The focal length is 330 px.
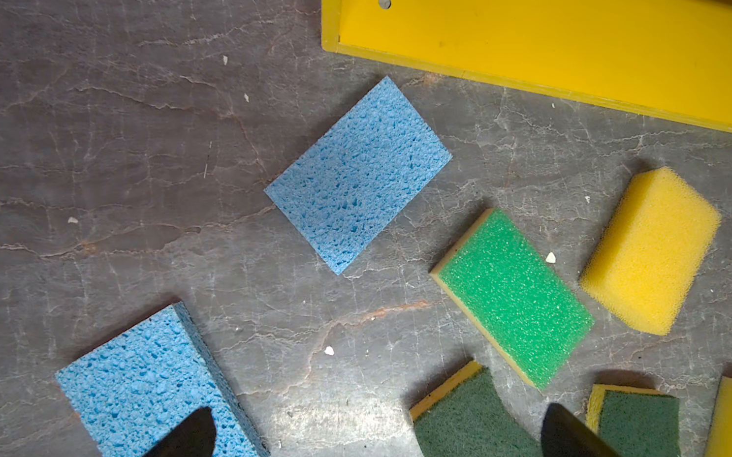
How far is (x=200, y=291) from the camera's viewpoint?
0.765 feet

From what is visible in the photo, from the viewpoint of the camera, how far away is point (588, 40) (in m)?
0.273

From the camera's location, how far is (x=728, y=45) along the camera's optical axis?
291mm

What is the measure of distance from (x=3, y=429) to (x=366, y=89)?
31.7 centimetres

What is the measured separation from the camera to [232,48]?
24.7cm

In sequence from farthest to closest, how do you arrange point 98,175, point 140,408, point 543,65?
point 543,65, point 98,175, point 140,408

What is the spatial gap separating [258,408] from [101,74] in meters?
0.240

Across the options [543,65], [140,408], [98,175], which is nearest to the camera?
[140,408]

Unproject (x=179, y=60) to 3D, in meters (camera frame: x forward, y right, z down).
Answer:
(0.242, -0.131, -0.111)

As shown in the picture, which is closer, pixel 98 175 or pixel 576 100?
pixel 98 175

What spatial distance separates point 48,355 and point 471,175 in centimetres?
31.4

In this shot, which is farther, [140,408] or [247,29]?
[247,29]

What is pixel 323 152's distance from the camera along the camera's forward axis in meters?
0.237

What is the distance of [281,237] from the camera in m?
0.243

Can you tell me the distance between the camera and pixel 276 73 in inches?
9.85

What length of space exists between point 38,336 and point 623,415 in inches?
16.23

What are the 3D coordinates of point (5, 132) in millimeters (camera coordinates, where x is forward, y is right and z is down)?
(225, -233, -58)

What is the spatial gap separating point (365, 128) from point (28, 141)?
0.221 m

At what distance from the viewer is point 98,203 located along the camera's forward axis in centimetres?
22.9

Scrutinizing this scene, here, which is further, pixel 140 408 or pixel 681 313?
pixel 681 313

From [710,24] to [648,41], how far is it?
68 millimetres

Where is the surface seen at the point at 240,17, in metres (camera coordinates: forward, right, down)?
(0.250, -0.091, -0.144)

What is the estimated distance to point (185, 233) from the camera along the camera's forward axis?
0.234 metres
